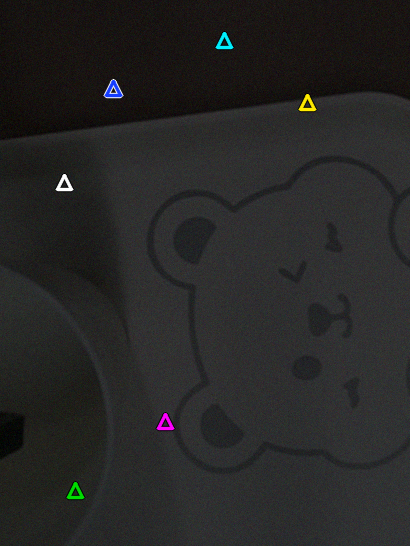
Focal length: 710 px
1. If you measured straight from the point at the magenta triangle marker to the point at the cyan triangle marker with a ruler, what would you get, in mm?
Approx. 126 mm.
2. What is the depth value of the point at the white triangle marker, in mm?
Approx. 231 mm.
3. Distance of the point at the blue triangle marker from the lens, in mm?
Approx. 230 mm.
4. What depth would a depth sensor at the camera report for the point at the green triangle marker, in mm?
Approx. 215 mm.
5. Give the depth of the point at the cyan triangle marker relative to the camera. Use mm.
Approx. 227 mm.
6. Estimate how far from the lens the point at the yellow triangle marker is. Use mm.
Approx. 214 mm.
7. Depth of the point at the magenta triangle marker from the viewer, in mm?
Approx. 236 mm.
